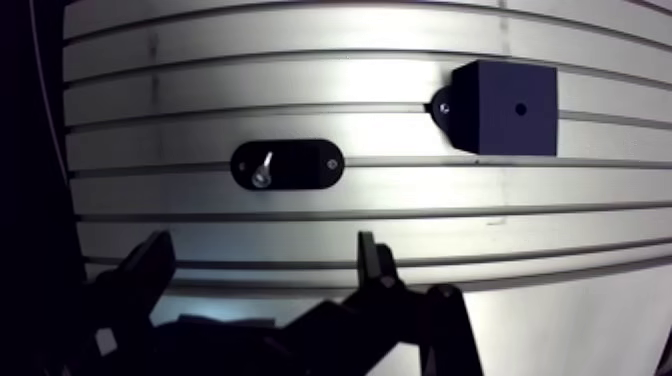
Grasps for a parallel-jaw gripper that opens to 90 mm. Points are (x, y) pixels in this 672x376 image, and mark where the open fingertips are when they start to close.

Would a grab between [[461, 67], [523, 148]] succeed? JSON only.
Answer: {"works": false, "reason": "finger_hits_object"}

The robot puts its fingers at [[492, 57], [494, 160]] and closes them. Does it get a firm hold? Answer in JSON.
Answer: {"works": true}

